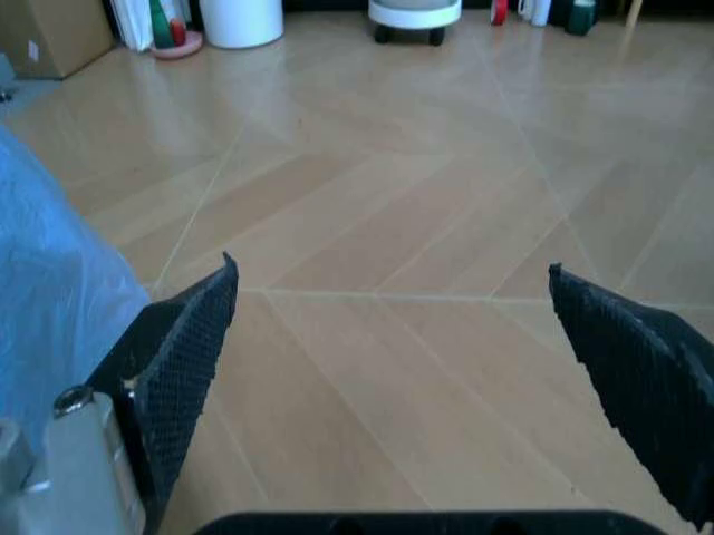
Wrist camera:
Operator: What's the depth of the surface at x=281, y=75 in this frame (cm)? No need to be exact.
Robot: 132 cm
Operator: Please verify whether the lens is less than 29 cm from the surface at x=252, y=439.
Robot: No
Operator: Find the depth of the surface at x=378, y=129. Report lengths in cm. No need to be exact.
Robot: 103 cm
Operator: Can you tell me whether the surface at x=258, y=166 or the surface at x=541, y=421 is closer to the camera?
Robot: The surface at x=541, y=421
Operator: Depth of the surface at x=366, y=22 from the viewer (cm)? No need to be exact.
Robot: 173 cm
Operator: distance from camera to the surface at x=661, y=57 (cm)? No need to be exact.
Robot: 133 cm
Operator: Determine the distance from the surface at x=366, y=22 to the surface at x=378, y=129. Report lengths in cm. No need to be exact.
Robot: 92 cm
